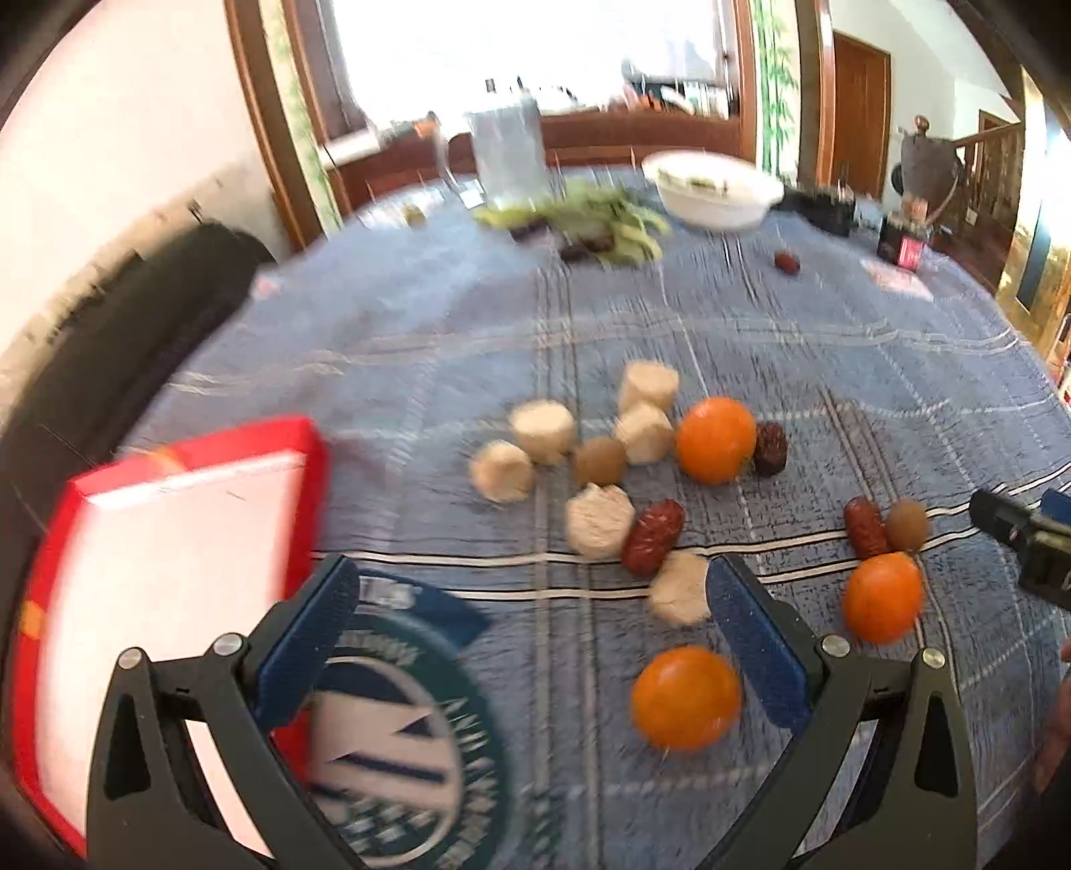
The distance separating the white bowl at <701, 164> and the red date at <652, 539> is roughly 44.7 centimeters.
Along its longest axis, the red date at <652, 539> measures 3.0 centimeters.
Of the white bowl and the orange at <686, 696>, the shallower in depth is the orange.
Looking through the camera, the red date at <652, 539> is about 13.5 centimeters away.
